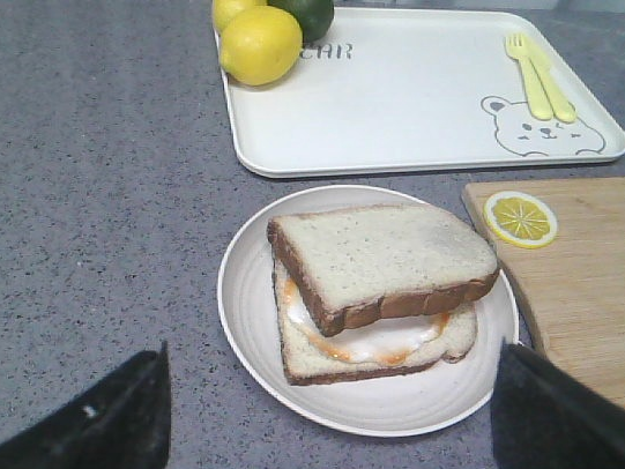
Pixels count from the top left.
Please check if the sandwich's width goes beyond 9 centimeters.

Yes

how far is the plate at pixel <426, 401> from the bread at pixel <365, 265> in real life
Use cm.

9.2 centimeters

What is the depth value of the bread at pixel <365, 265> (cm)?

35.2 centimeters

